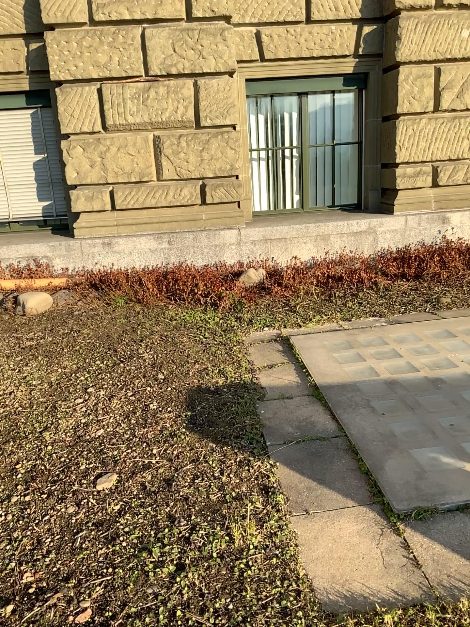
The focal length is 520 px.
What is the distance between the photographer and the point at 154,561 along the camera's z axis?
1813mm

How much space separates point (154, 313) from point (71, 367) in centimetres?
122

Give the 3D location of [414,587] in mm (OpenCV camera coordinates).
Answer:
(586, 916, 1694)

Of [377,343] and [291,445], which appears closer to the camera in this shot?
[291,445]

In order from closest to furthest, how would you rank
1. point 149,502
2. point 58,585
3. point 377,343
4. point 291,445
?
point 58,585, point 149,502, point 291,445, point 377,343

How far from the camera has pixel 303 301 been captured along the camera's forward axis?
15.9ft

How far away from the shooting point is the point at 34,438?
106 inches

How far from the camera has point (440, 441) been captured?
8.02 feet

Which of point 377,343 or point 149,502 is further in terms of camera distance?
point 377,343

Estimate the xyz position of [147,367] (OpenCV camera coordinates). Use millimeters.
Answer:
(-592, 413, 3531)

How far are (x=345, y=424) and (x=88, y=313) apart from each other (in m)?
2.87

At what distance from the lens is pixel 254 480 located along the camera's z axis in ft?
7.47

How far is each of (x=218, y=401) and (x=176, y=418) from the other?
0.30 m

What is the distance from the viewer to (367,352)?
11.6 feet

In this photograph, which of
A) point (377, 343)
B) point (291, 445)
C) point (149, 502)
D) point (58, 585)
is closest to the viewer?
point (58, 585)

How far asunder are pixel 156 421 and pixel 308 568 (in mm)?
1245

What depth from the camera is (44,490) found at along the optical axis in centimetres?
225

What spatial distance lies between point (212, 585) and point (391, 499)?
0.80m

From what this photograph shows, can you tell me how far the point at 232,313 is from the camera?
461 centimetres

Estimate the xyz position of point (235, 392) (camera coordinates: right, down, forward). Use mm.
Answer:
(6, 518, 3158)

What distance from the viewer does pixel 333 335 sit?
3943 mm

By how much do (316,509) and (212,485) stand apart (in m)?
0.45

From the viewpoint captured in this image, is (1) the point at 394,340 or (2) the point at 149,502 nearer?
(2) the point at 149,502
